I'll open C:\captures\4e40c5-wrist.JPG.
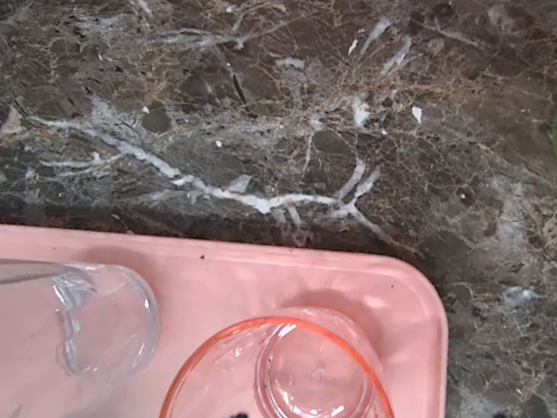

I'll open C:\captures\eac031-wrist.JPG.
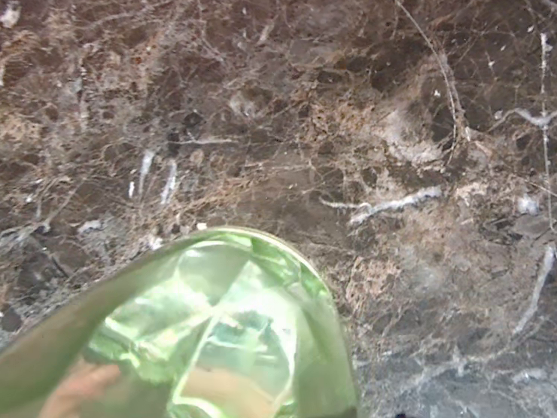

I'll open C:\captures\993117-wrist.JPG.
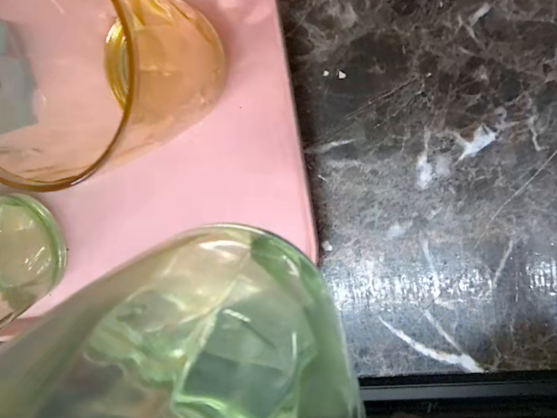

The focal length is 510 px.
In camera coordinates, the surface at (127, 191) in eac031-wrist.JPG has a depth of 308 millimeters.
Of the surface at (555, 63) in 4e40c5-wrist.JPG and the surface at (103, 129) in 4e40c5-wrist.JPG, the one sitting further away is the surface at (103, 129) in 4e40c5-wrist.JPG.
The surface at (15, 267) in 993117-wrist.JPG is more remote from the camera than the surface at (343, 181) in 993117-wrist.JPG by 42 millimeters.
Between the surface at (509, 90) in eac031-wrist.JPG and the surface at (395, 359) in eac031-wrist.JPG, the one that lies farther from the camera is the surface at (395, 359) in eac031-wrist.JPG.
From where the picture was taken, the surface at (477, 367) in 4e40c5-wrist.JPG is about 253 millimeters away.
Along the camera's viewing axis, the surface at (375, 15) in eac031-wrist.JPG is 238 millimeters out.
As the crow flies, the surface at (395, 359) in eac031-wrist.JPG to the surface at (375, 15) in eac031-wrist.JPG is 158 millimeters.
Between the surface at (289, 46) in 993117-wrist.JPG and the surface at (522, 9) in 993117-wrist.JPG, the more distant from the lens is the surface at (289, 46) in 993117-wrist.JPG.
